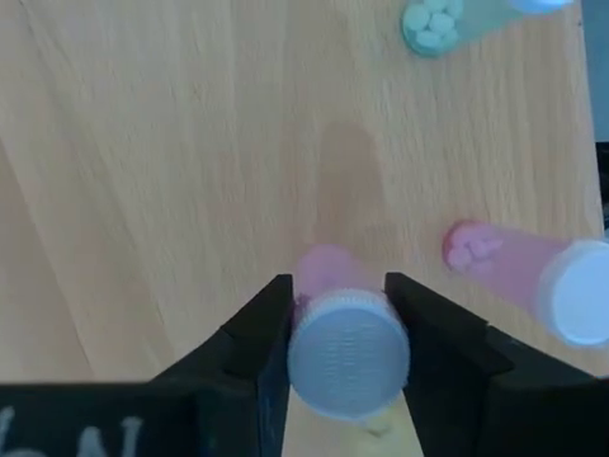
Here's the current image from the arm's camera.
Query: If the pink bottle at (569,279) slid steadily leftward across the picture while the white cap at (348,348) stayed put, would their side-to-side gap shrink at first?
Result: yes
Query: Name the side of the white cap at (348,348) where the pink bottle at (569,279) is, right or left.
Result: right
